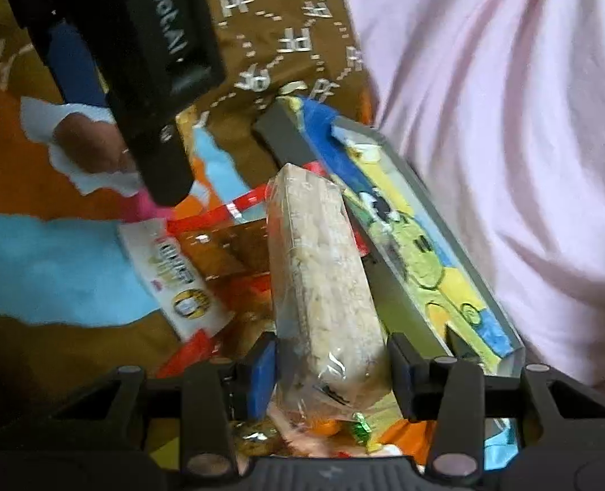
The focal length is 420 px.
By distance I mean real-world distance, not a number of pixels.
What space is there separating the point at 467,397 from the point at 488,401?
0.013 meters

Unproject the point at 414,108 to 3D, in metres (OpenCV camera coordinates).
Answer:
(0.150, -0.187, 0.538)

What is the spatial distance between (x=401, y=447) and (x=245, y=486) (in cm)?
24.7

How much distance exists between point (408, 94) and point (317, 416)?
0.506 metres

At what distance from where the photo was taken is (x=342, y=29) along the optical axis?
0.422 meters

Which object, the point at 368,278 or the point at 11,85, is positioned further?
the point at 368,278

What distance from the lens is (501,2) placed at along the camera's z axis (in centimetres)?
51.8

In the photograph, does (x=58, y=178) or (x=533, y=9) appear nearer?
(x=58, y=178)

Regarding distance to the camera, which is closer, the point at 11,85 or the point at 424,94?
the point at 11,85

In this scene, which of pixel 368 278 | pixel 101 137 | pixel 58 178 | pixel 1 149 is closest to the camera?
pixel 101 137

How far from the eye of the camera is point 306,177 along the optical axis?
0.190 m

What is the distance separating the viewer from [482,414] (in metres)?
0.069

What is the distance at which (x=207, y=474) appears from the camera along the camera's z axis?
0.055 meters

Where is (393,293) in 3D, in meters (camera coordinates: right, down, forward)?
(0.068, 0.037, 0.312)

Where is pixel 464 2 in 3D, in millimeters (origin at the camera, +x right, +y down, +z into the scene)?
(227, -353, 502)

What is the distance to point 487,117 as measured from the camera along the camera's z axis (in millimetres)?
527

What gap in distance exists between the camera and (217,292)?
0.241m

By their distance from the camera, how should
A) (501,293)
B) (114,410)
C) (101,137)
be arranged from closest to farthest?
1. (114,410)
2. (101,137)
3. (501,293)

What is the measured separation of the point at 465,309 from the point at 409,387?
16.52 inches

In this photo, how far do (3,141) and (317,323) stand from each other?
16.9cm

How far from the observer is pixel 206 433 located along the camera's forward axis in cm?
6.6

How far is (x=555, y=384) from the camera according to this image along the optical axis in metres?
0.076

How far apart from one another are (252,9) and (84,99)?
0.269 metres
